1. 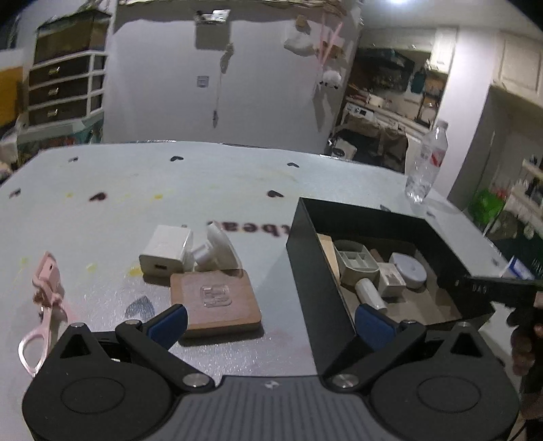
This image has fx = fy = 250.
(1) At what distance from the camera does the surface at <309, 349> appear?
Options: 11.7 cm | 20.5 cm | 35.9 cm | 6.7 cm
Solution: 20.5 cm
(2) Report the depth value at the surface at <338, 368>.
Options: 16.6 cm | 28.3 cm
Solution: 16.6 cm
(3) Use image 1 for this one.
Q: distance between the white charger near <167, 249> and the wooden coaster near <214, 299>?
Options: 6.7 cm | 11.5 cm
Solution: 6.7 cm
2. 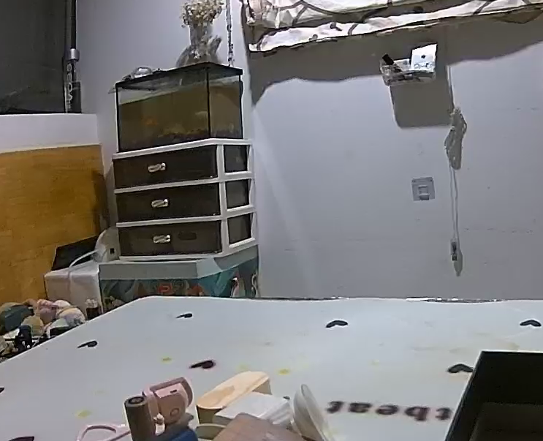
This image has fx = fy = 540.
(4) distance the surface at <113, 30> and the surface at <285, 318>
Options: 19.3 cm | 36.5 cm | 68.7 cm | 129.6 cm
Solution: 129.6 cm
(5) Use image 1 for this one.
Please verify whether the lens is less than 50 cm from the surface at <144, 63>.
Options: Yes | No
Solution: No
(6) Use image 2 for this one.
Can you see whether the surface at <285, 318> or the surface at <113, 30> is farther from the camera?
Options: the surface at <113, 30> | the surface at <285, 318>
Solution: the surface at <113, 30>
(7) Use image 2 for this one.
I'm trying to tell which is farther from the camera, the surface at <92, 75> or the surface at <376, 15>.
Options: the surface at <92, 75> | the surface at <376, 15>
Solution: the surface at <92, 75>
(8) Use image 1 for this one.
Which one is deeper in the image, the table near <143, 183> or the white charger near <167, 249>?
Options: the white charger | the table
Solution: the table
